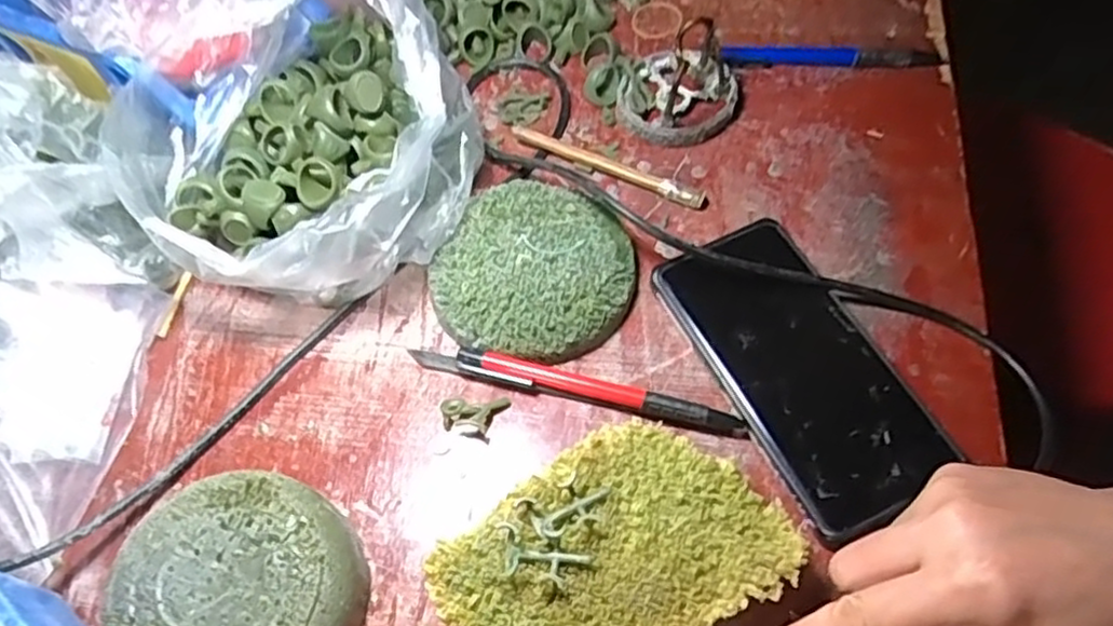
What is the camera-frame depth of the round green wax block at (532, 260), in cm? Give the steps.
Edges: (427, 271), (637, 271)
Physical size parallel to the image plane ≈ 10.9 cm
Size in pixels = 637 − 427 = 210 px
Focal length ≈ 730 px
Depth = focal length × physical size / size in pixels = 730 × 10.9 / 210 = 37.9 cm
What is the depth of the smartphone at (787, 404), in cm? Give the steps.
Edges: (718, 239), (902, 511)
Physical size parallel to the image plane ≈ 15.8 cm
Size in pixels = √((902 − 718)² + (511 − 239)²) = 328 px
Depth = focal length × physical size / size in pixels = 730 × 15.8 / 328 = 35.2 cm
